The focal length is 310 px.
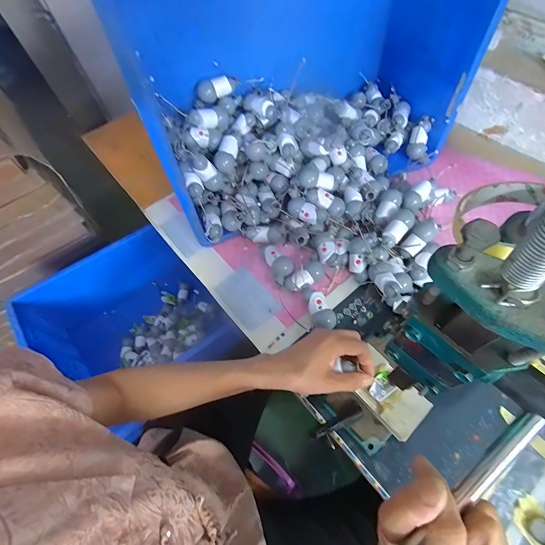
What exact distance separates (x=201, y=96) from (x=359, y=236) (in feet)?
1.254

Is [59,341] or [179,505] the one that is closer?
[179,505]

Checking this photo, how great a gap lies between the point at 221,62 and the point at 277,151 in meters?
0.190

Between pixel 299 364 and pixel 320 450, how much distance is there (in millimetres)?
792

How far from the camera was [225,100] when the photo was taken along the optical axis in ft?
1.951

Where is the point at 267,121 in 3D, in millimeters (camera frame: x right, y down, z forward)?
(-8, -293, 611)

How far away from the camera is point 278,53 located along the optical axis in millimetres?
617

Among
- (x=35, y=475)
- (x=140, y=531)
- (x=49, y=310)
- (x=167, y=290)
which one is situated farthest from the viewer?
(x=167, y=290)

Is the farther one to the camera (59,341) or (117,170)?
(59,341)

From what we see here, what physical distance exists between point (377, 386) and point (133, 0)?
0.622m

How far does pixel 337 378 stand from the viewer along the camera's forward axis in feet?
1.162

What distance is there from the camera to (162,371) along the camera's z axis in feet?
1.319

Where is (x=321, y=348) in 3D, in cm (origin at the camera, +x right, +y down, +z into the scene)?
(5.9, 9.0, 35.3)

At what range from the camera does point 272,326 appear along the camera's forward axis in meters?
0.491

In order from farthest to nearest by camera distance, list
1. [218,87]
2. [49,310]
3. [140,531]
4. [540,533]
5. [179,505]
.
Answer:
[49,310] → [218,87] → [540,533] → [179,505] → [140,531]

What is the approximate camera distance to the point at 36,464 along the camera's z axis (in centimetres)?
20.6

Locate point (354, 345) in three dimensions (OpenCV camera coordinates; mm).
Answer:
(102, 90, 367)

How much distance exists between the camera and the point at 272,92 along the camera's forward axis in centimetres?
60.0

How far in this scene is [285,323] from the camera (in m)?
0.492

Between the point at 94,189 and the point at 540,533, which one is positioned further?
the point at 94,189

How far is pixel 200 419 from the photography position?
625mm

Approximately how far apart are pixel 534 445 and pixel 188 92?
30.45 inches

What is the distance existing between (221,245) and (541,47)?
0.665 m
